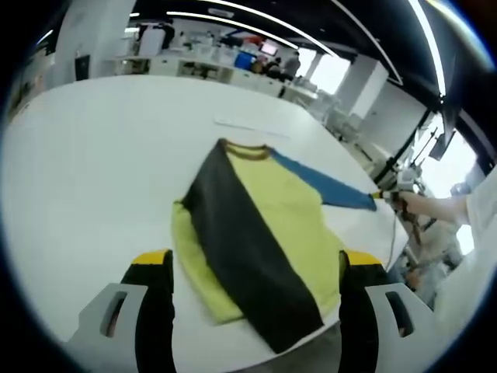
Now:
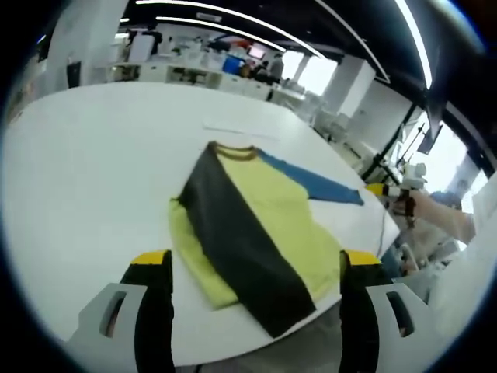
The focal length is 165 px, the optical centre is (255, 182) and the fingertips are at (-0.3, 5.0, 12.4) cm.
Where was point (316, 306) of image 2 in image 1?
[323, 321]
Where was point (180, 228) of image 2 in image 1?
[183, 234]
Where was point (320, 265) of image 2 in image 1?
[329, 276]
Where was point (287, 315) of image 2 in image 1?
[293, 330]
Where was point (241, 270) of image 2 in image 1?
[247, 283]
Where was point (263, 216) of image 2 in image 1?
[273, 221]
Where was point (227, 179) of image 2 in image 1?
[236, 179]
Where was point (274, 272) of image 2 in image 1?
[282, 283]
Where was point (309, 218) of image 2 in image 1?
[321, 225]
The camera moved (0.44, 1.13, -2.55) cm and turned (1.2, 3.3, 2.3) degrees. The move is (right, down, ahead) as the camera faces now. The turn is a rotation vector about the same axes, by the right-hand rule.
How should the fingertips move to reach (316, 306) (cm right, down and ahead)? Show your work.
Same point in image 1: (323, 321)
Lens distortion: too large to triangulate
Depth ≈ 20.8 cm
Right of the camera ≈ 10.3 cm
Down from the camera ≈ 21.2 cm
From the fingertips = (right, down, depth) − fingertips = (10.3, 21.2, 20.8) − (-0.3, 5.0, 12.4) = (10.6, 16.2, 8.4) cm
If I closed now, would that point be between the fingertips? no
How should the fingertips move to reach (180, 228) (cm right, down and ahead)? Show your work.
Same point in image 1: (183, 234)
Lens distortion: too large to triangulate
Depth ≈ 23.1 cm
Right of the camera ≈ -11.7 cm
Down from the camera ≈ 7.2 cm
From the fingertips = (right, down, depth) − fingertips = (-11.7, 7.2, 23.1) − (-0.3, 5.0, 12.4) = (-11.4, 2.2, 10.7) cm
If I closed now, would that point be between the fingertips? no
